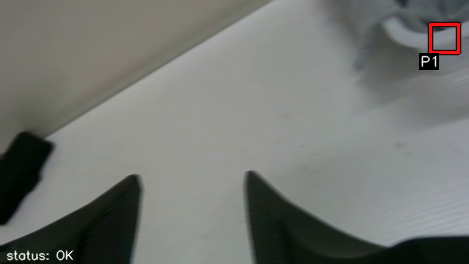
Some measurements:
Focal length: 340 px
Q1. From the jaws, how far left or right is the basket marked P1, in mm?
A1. right: 203

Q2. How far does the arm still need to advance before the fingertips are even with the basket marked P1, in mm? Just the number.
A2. 155

